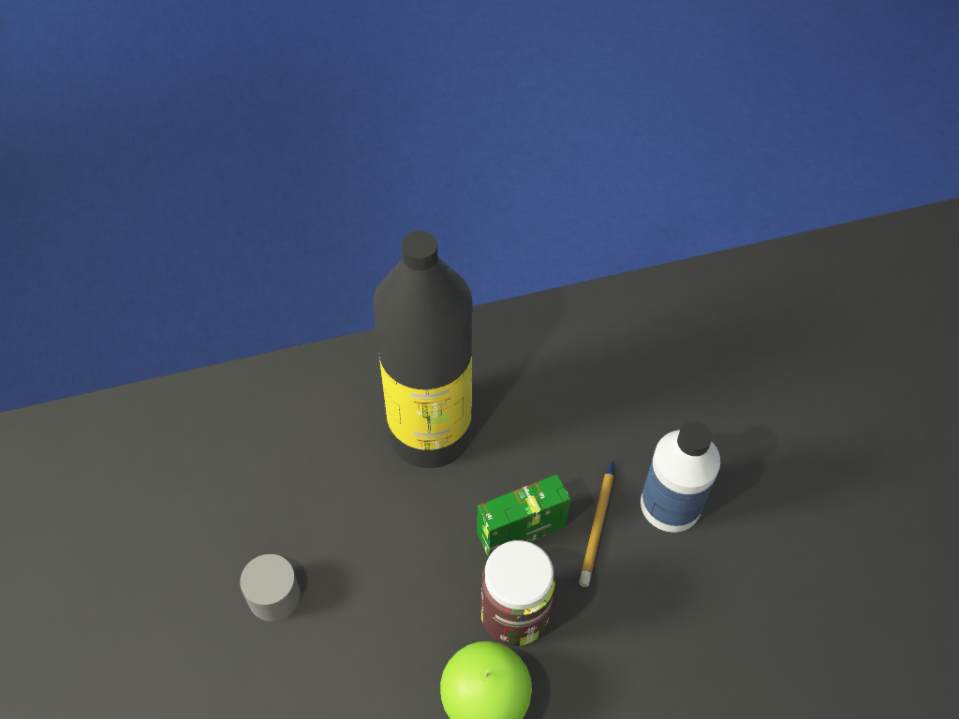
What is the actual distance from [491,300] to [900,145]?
3.342ft

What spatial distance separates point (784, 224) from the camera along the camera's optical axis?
2.253m

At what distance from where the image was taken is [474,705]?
2.988ft

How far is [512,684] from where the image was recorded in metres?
0.920

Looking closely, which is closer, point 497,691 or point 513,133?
point 497,691

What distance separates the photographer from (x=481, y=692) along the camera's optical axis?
912 mm

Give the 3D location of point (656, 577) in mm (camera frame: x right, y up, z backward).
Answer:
(175, -214, -1049)

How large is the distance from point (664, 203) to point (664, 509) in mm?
1347

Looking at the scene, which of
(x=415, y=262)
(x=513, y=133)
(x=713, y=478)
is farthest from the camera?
(x=513, y=133)

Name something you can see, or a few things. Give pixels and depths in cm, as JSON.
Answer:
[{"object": "pen", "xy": [597, 527], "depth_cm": 106.7}, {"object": "cylinder", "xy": [270, 587], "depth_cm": 99.3}]

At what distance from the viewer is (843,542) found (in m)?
1.071

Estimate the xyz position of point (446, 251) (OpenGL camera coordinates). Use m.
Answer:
(-0.069, 0.224, -2.203)

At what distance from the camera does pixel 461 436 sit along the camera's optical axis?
1.088 meters

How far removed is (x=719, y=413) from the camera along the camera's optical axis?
3.784 ft

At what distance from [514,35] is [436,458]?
1.731m

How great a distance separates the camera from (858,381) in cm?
117.8

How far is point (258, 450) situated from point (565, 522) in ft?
1.083

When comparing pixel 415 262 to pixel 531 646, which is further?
pixel 531 646
